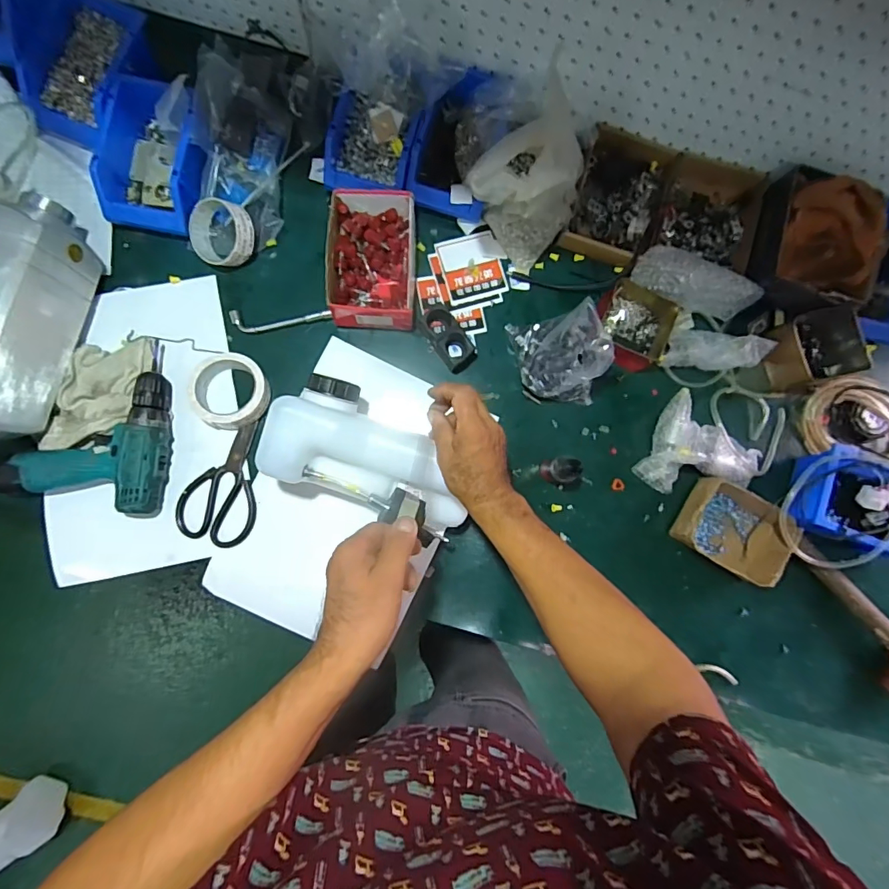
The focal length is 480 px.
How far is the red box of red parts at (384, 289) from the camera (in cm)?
67.2
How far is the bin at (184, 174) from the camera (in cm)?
65.3
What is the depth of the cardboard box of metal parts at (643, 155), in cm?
69.6
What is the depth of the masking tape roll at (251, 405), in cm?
65.3
